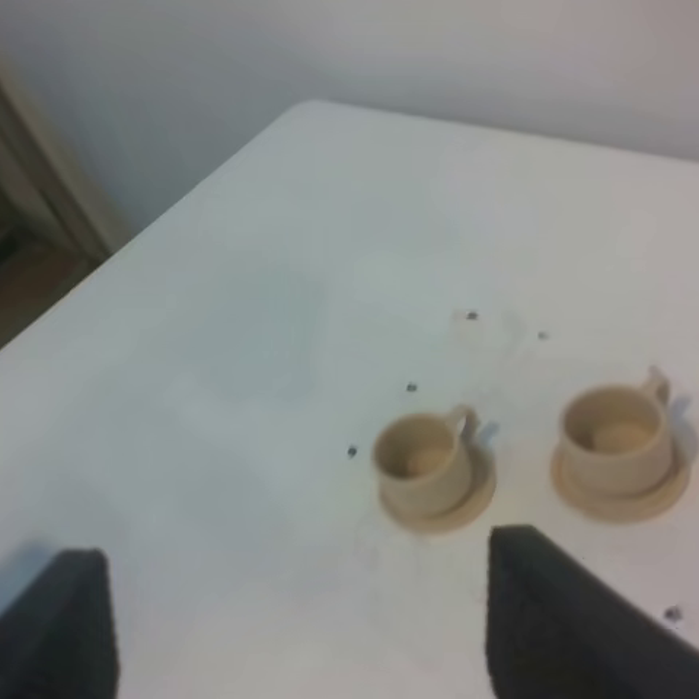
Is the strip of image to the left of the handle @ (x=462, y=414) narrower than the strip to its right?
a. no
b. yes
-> a.
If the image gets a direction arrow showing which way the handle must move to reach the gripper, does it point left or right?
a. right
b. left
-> b.
